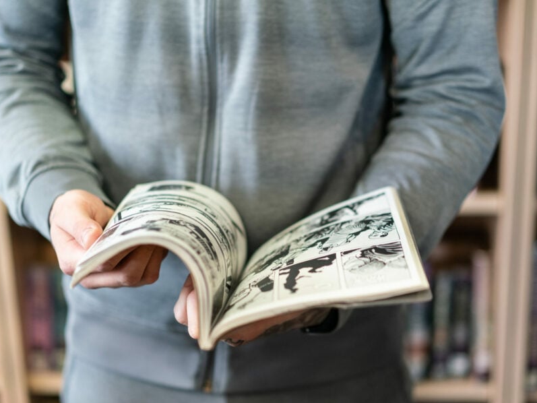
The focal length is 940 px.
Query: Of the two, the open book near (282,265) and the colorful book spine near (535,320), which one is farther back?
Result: The farther one is the colorful book spine.
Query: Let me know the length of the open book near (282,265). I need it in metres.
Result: Looks like 0.251 m.
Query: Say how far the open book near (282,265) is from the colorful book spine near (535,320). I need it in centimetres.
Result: Looks like 82.6 cm.
